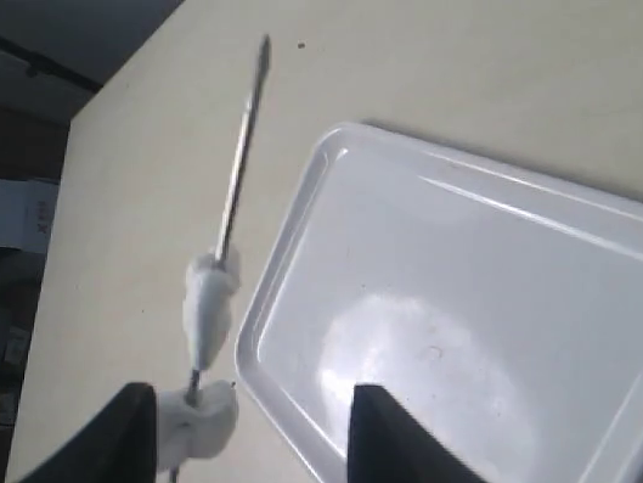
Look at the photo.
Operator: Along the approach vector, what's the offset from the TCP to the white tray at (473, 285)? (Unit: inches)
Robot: About 6.6 in.
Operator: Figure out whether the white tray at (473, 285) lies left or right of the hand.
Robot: Easy: right.
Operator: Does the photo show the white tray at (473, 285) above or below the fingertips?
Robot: The white tray at (473, 285) appears above the fingertips in the photo.
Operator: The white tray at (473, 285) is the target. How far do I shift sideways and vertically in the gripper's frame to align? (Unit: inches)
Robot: It's 4.2 in to the right and 1.5 in down.
